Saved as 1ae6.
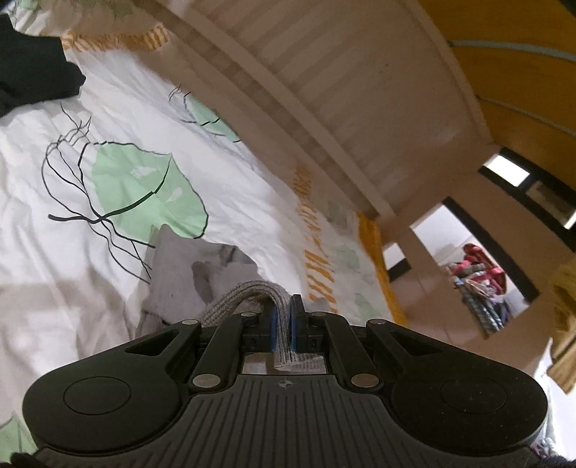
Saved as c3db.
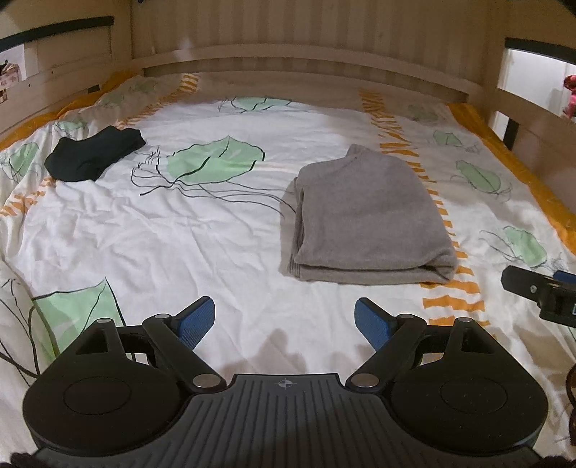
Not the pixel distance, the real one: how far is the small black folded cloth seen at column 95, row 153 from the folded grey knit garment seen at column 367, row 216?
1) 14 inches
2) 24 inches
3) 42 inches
2)
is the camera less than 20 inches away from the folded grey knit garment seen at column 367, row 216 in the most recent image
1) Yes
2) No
1)
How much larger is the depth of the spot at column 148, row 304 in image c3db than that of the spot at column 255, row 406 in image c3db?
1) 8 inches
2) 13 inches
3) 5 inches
1)
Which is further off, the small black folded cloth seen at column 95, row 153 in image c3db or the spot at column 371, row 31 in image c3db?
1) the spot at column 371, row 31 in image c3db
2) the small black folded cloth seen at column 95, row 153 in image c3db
1)
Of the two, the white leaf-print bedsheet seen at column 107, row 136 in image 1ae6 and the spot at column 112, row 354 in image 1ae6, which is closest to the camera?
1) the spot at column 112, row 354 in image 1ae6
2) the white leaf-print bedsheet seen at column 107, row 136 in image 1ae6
1)
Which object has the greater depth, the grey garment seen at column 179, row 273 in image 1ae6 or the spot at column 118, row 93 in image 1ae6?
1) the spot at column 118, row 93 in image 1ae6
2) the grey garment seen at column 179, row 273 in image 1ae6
1)
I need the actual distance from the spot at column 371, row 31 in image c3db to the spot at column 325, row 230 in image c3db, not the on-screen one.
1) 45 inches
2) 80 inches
1)
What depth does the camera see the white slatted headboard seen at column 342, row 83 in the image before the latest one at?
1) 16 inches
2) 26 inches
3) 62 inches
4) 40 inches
4)
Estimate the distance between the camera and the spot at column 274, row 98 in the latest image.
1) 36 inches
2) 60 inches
1)
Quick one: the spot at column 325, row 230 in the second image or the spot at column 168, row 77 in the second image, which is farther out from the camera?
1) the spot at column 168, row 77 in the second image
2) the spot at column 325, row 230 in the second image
1)
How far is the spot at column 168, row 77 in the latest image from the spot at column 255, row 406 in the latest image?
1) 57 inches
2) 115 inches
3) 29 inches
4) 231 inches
1)
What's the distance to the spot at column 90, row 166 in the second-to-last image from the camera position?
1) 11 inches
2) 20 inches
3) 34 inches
1)
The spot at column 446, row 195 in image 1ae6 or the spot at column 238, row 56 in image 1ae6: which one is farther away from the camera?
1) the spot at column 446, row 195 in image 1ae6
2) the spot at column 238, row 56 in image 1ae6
1)
